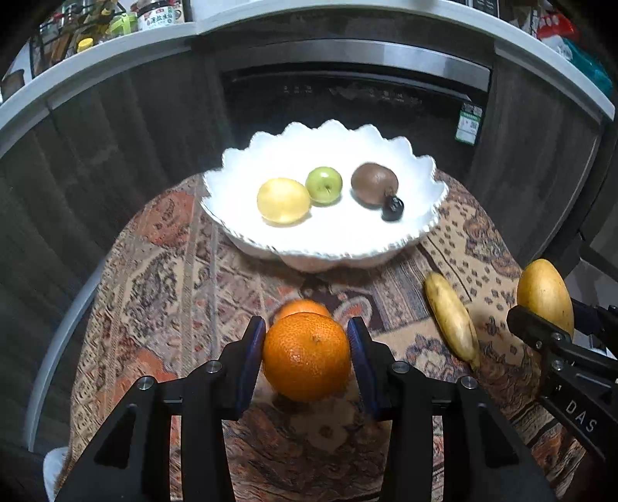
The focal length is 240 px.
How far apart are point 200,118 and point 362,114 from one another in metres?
0.396

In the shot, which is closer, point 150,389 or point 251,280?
point 150,389

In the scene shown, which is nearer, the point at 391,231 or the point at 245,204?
the point at 391,231

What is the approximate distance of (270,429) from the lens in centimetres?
15.0

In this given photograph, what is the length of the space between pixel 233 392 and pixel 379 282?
0.193 metres

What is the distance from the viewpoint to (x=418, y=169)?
271 mm

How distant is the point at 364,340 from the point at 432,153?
486mm

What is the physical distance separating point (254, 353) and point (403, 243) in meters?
0.150

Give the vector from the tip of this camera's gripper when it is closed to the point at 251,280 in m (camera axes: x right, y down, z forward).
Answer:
(-0.056, -0.016, 0.111)

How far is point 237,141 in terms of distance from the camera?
0.578 meters

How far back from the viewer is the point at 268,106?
0.470 metres

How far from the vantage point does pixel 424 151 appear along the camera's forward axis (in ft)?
1.392

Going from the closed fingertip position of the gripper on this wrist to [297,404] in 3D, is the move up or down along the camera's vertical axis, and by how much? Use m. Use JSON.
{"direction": "down", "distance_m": 0.077}

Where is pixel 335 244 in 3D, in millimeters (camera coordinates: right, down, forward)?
(33, -20, 258)

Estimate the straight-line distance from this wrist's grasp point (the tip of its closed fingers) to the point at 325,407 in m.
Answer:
0.085

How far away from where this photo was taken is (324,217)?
0.288 metres

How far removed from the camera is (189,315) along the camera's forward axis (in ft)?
0.715

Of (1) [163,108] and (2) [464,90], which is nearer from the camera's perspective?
(2) [464,90]

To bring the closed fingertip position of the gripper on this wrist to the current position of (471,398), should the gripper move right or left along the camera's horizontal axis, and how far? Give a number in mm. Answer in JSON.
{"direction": "right", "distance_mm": 55}

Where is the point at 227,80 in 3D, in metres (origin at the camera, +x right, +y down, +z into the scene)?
(-0.193, -0.447, 0.434)

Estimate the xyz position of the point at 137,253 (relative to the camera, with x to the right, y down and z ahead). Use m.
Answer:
(-0.243, -0.013, 0.280)

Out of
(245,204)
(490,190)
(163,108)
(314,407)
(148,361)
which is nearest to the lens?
(314,407)

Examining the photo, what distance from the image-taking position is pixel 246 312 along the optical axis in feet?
0.719

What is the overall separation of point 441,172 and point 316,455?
0.456 meters

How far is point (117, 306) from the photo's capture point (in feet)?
0.735

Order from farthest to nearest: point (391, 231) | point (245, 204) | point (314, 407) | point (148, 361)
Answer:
point (245, 204) > point (391, 231) > point (148, 361) > point (314, 407)

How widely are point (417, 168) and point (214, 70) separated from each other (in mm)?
534
